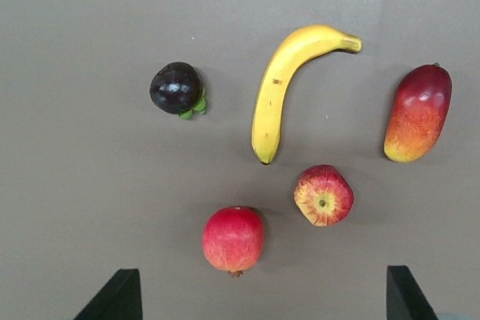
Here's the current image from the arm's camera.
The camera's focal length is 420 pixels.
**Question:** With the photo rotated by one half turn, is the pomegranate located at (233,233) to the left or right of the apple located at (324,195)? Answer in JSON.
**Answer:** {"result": "right"}

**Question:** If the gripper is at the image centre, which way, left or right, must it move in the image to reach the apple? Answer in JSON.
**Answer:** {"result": "right"}

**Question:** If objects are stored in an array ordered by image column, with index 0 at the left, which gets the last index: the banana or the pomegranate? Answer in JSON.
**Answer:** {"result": "the banana"}

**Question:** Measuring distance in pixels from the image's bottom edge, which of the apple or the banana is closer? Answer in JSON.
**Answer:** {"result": "the apple"}

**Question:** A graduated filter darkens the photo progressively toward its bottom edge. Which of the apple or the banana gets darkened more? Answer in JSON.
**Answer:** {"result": "the apple"}

